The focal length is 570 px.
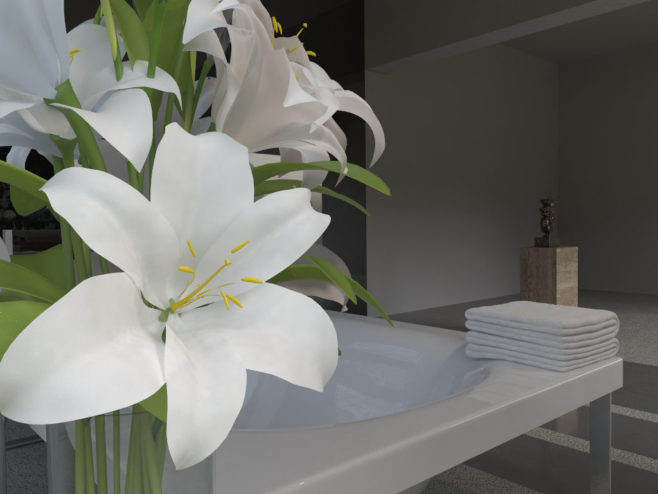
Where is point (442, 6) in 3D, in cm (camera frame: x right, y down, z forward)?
(92, -189, 460)

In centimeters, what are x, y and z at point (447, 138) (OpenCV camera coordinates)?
(127, -110, 611)

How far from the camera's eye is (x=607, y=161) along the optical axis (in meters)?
7.22

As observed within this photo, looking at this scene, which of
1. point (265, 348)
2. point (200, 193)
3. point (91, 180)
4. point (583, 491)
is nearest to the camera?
point (91, 180)

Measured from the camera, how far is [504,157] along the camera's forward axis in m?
6.84

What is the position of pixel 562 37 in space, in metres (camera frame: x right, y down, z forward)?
(2.68, -2.34, 6.55)

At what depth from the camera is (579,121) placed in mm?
7473

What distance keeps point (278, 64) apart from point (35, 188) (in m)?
0.18

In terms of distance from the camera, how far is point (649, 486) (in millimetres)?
1899

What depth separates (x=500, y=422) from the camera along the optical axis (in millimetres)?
1188

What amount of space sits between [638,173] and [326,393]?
6.26m

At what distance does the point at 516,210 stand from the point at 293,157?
22.4 feet

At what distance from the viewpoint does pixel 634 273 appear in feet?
23.0

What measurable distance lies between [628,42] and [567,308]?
251 inches

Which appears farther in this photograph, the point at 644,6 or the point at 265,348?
the point at 644,6

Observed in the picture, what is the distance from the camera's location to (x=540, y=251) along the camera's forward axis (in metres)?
4.18

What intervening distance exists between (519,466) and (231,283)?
2.04 metres

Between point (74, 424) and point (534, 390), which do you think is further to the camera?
point (534, 390)

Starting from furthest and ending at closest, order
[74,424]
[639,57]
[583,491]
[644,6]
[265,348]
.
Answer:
[639,57] → [644,6] → [583,491] → [74,424] → [265,348]

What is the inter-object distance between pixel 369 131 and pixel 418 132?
710 mm

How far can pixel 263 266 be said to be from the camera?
1.23 feet

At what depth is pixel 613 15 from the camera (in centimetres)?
585

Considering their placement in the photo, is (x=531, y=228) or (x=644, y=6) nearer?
(x=644, y=6)
